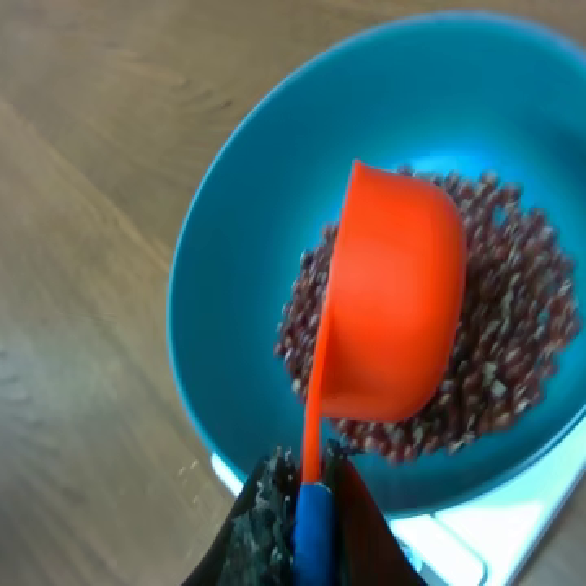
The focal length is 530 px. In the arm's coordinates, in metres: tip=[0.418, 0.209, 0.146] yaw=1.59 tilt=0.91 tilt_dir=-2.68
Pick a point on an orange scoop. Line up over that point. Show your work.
Orange scoop: at (393, 301)
Where the gripper would land: (432, 488)
Gap right in the picture ≈ 0.009 m, after correcting for the viewing angle (in raw pixels, the point is left of the landing spot)
Gap up in the picture ≈ 0.039 m
Picture right, in the arm's axes = (cos(yaw), sin(yaw)) = (cos(1.59), sin(1.59)) = (-0.019, 1.000)
Picture up, in the arm's axes = (-sin(yaw), cos(yaw)) = (-1.000, -0.019)
Move = gap right × picture right + gap up × picture up = 0.009 × (-0.019, 1.000) + 0.039 × (-1.000, -0.019) = (-0.039, 0.008) m
Goal = tip + move = (0.418, 0.209) + (-0.039, 0.008) = (0.379, 0.217) m
Length of the move = √((-0.039)² + 0.008²) = 0.040 m
Lined up before moving (within 0.02 m)? 0.040 ≥ 0.02, so no
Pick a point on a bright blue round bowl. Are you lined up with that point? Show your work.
Bright blue round bowl: at (453, 90)
Where the gripper would land: (432, 488)
Gap right in the picture ≈ 0.014 m
Gap up in the picture ≈ 0.144 m
Picture right, in the arm's axes = (cos(yaw), sin(yaw)) = (cos(1.59), sin(1.59)) = (-0.019, 1.000)
Picture up, in the arm's axes = (-sin(yaw), cos(yaw)) = (-1.000, -0.019)
Move = gap right × picture right + gap up × picture up = 0.014 × (-0.019, 1.000) + 0.144 × (-1.000, -0.019) = (-0.144, 0.011) m
Goal = tip + move = (0.418, 0.209) + (-0.144, 0.011) = (0.274, 0.220) m
Length of the move = √((-0.144)² + 0.011²) = 0.144 m
Lined up (within 0.02 m)? 0.144 ≥ 0.02, so no
